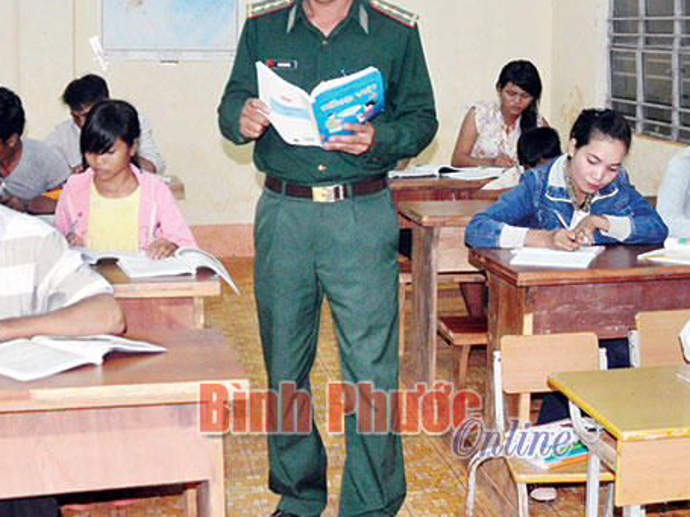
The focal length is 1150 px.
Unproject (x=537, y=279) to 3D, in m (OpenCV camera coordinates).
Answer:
(0.56, 0.06, 3.34)

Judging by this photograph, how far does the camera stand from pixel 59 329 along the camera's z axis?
240 centimetres

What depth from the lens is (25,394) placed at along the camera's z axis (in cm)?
207

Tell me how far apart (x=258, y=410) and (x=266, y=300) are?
4.02 feet

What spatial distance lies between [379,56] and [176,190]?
2.23 meters

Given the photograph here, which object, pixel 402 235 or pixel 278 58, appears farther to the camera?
pixel 402 235

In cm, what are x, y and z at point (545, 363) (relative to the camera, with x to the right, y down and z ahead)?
(52, 27, 300)

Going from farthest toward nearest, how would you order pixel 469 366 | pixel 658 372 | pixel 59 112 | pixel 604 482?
pixel 59 112 > pixel 469 366 > pixel 604 482 > pixel 658 372

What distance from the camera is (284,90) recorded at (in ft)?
9.14

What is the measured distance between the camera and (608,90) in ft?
21.8

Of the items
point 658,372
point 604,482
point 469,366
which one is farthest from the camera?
point 469,366

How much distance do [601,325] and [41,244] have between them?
1749 mm

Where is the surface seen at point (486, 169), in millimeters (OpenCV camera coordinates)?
(691, -438, 5632)

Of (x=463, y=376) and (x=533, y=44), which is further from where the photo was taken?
(x=533, y=44)

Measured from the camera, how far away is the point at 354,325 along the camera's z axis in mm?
3019

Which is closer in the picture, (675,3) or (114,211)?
(114,211)

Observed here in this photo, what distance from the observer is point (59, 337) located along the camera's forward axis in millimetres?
2404

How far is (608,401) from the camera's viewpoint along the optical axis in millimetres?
2384

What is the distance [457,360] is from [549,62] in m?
3.32

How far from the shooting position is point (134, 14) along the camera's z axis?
272 inches

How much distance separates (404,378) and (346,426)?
5.65ft

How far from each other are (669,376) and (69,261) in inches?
53.2

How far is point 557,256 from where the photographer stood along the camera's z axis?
352 centimetres
